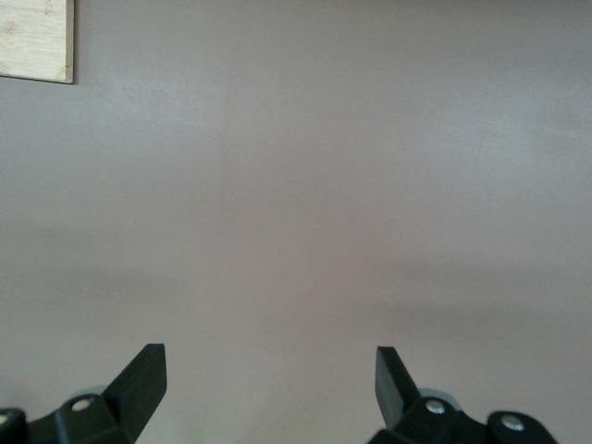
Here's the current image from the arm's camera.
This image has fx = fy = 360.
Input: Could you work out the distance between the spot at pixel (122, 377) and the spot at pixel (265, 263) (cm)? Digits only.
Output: 45.8
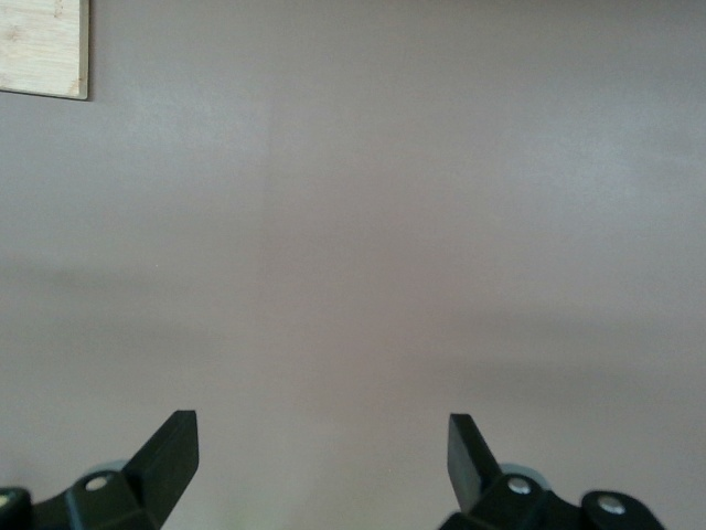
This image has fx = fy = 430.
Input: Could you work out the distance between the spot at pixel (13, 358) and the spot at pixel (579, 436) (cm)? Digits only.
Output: 81.0
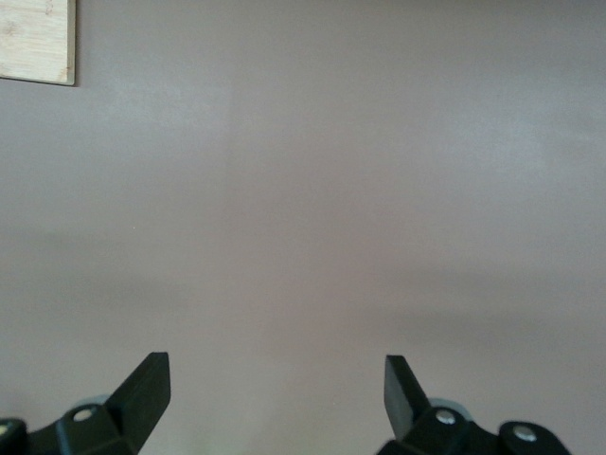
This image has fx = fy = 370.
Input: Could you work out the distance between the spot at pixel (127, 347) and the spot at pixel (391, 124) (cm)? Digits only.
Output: 55.6
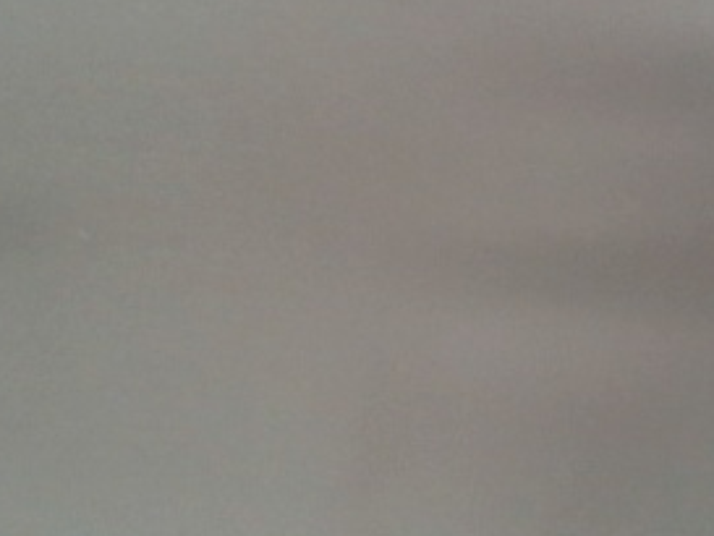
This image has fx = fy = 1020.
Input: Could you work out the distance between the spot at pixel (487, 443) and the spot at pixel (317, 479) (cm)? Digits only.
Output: 9.4
